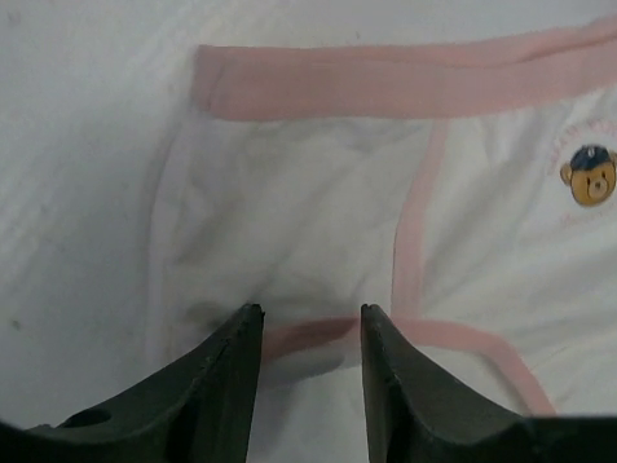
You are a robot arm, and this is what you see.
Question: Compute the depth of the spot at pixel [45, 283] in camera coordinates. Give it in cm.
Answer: 13.5

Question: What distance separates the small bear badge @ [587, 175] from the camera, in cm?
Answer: 17.9

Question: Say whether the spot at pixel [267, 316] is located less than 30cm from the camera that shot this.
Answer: Yes

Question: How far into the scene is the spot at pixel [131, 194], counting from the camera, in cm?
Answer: 13.7

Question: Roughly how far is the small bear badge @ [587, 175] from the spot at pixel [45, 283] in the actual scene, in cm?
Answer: 18.0

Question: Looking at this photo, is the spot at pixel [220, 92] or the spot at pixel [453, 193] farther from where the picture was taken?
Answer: spot at pixel [453, 193]

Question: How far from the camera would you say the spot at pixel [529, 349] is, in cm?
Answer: 18.4

